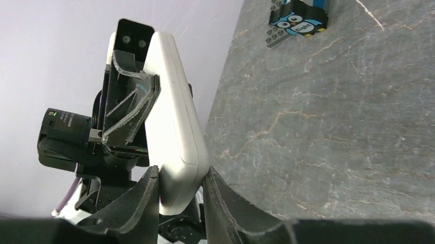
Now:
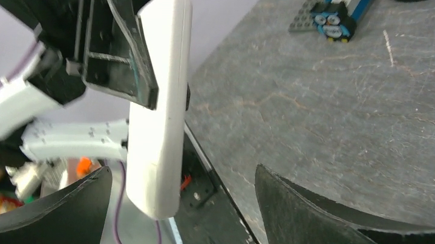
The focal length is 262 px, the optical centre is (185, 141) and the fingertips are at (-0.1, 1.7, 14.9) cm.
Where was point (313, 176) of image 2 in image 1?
[356, 192]
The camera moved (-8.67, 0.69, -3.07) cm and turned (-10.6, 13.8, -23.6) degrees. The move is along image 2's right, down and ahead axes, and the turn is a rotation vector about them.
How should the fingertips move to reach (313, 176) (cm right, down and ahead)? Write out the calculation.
Same point in image 1: (356, 192)
Lens distortion: small
Corrected for the turn = (356, 192) rotated by (10.6, -13.8, 23.6) degrees = (254, 185)
Parallax in x = 254 − 313 = -59 px
Pixels from centre = 254 − 185 = 69 px
Depth = (focal length × move right − pixels from centre × move ahead) ÷ parallax = (262 × (-8.67) − 69 × (-3.07)) ÷ (-59) = (-2271.54 − (-211.83)) ÷ (-59) = -2059.71 ÷ (-59) = 34.9 cm
Right of the camera ≈ 17.3 cm
Down from the camera ≈ 4.8 cm
Offset = (right, down, depth) − fingertips = (17.3, 4.8, 34.9) − (-0.1, 1.7, 14.9) = (17.4, 3.1, 20.0) cm
Between the fingers? no
